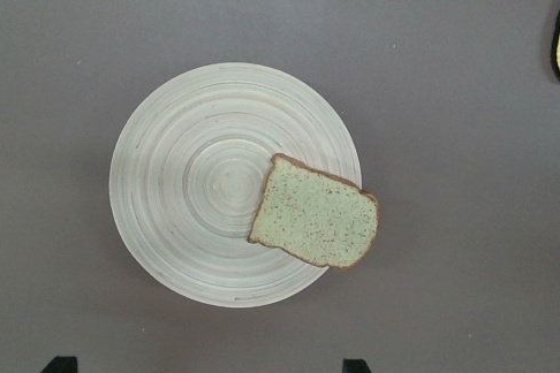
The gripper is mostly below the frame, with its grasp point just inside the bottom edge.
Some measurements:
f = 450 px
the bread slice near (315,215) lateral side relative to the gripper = Right.
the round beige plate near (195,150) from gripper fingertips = 404 mm.
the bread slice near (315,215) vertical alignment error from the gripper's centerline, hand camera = Up: 9 mm.
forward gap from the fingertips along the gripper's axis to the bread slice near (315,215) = 369 mm.
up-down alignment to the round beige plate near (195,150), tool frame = Up: 87 mm.
